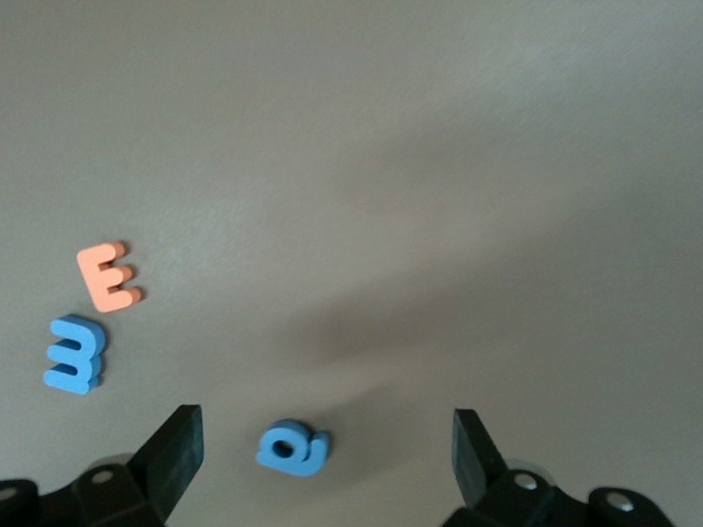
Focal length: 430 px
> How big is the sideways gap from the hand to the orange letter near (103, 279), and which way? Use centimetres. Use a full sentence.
The sideways correction needed to align the end effector with the orange letter near (103, 279) is 11.0 centimeters left.
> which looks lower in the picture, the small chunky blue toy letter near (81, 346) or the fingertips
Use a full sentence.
In the picture, the fingertips appear lower than the small chunky blue toy letter near (81, 346).
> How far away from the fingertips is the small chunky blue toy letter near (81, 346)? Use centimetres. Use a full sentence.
From the end effector fingertips to the small chunky blue toy letter near (81, 346) it is 13.5 centimeters.
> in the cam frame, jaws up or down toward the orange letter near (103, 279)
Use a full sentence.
To point straight at the orange letter near (103, 279), the robot's hand shifts in its camera picture up.
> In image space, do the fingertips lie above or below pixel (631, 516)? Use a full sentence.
In the picture, the fingertips are above pixel (631, 516).
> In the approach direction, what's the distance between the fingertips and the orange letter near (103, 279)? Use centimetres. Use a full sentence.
For the fingertips to be even with the orange letter near (103, 279), the arm must advance 4.3 centimeters.
